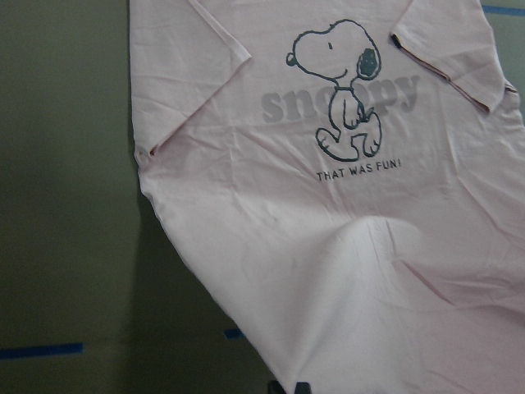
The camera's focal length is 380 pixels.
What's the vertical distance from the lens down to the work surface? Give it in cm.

42.7

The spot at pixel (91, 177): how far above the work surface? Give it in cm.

0.0

